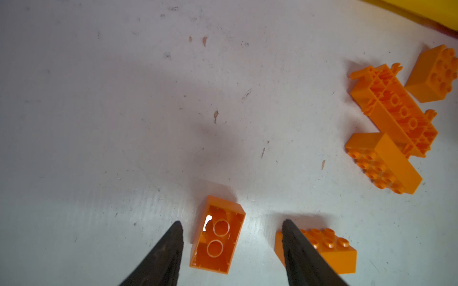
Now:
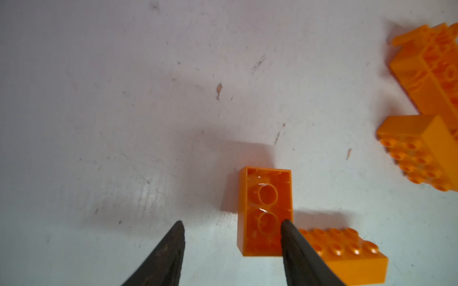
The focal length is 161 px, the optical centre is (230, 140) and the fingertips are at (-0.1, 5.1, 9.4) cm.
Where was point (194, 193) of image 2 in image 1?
[195, 199]
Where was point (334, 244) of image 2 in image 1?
[312, 239]
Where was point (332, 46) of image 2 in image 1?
[304, 80]
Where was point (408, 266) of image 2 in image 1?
[384, 264]
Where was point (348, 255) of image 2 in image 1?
[323, 248]
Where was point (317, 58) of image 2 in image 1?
[293, 89]
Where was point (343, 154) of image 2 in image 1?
[318, 165]
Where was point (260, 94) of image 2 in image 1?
[248, 118]
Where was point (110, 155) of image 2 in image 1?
[129, 168]
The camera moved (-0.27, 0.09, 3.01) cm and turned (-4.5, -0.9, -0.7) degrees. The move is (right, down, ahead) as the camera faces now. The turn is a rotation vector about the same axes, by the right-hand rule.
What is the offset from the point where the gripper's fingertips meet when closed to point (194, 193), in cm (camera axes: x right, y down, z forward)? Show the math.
In image 1: (195, 199)
Lens distortion: small
With the camera's turn undone = (195, 199) rotated by (4.5, 0.9, 0.7) degrees = (198, 184)
Disparity in y = 184 - 193 = -9 px, too small to triangulate
Depth ≈ 12.0 cm
Right of the camera ≈ -2.7 cm
Down from the camera ≈ 3.7 cm
Offset = (right, down, depth) - fingertips = (-2.7, 3.7, 12.0) - (-0.1, 5.1, 9.4) = (-2.6, -1.4, 2.6) cm
Would the fingertips close on that exact spot? no
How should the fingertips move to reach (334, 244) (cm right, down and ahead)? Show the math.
In image 1: (312, 239)
Lens distortion: small
With the camera's turn undone = (312, 239) rotated by (4.5, 0.9, 0.7) degrees = (310, 224)
Disparity in x = 310 - 334 = -24 px
Pixels from centre = 310 - 230 = 80 px
Depth = (focal length * move right - pixels from centre * move ahead) / disparity = (161 * (-0.27) - 80 * 3.01) / (-24) = (-43.47 - 240.8) / (-24) = -284.27 / (-24) = 11.8 cm
Right of the camera ≈ 7.6 cm
Down from the camera ≈ 7.1 cm
Offset = (right, down, depth) - fingertips = (7.6, 7.1, 11.8) - (-0.1, 5.1, 9.4) = (7.7, 2.0, 2.4) cm
Would the fingertips close on that exact spot? no
